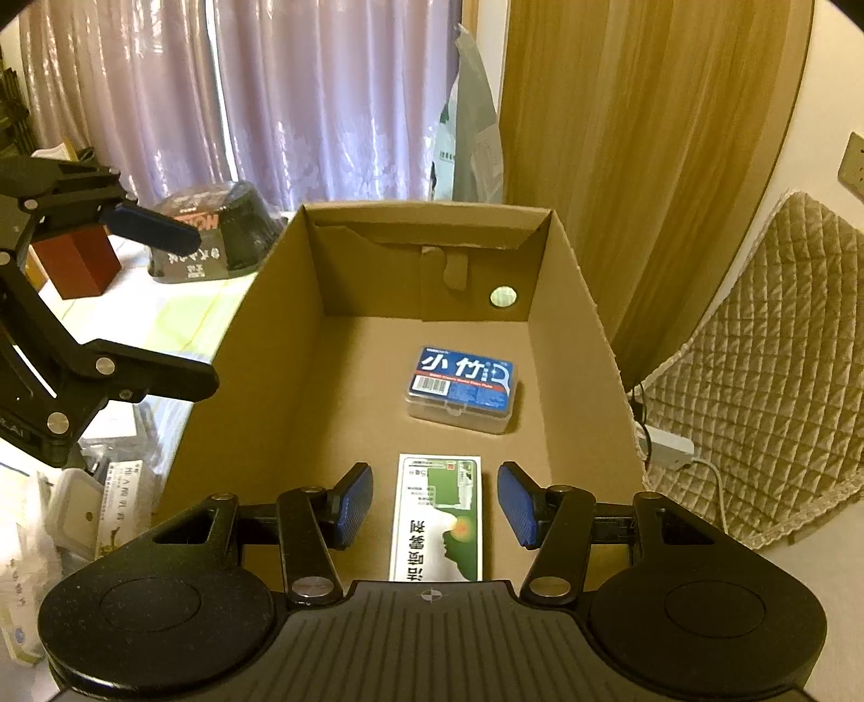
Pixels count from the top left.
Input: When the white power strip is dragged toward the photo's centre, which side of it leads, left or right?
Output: left
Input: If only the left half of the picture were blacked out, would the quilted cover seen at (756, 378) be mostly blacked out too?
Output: no
